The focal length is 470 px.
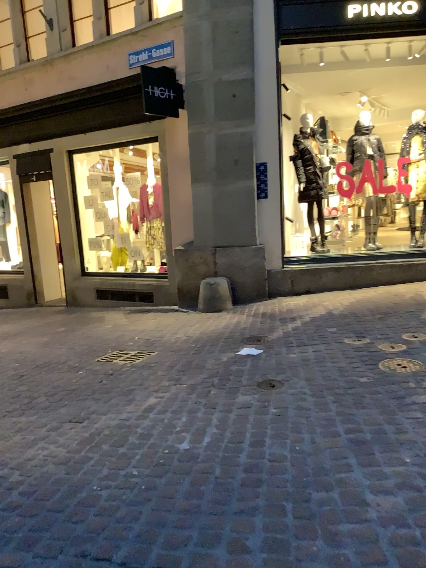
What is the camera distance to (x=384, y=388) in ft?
9.49

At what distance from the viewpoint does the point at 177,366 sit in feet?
12.5

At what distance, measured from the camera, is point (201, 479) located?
2.08 metres

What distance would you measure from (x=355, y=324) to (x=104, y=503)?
310 centimetres

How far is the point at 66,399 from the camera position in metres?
3.29

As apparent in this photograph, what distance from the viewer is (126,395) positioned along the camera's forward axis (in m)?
3.27

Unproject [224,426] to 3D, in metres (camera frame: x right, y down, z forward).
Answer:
(0.07, 0.82, 2.62)

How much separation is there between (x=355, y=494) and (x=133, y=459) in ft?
3.47

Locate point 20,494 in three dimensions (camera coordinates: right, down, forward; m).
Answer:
(-0.85, 0.96, 2.09)

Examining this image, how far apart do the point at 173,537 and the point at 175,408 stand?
1242 millimetres

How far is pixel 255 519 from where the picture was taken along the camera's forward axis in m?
1.77

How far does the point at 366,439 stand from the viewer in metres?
2.29

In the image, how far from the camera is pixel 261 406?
2846mm

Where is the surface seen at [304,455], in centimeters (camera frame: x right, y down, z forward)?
(43, 83, 221)

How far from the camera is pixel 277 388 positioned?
3105 mm

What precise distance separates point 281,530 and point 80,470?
3.43 ft
